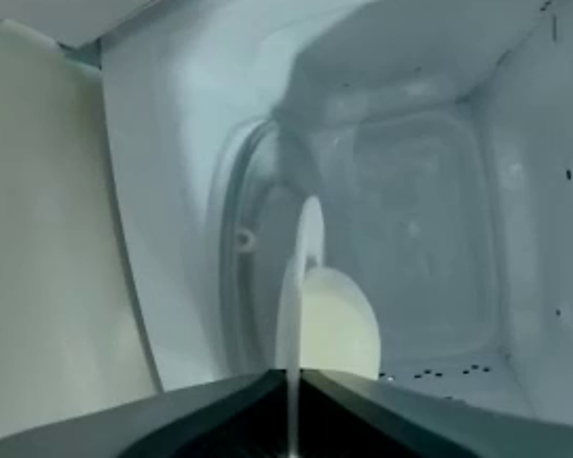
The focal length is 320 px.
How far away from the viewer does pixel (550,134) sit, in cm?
17.0
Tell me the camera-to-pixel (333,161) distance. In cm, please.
34.9
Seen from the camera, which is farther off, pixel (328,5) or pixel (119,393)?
pixel (119,393)
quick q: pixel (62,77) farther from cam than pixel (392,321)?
no
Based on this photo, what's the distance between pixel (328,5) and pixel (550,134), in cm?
17.5
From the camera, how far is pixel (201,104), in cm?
13.9
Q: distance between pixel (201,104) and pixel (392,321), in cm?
30.8
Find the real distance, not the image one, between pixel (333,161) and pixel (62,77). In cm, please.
27.7
